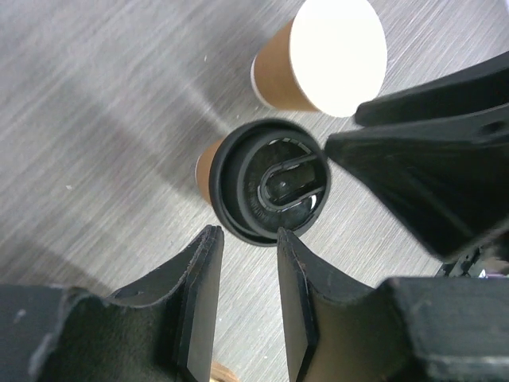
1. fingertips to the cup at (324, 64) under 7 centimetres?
no
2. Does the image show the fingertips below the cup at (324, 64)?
yes
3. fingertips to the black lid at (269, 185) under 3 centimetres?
no
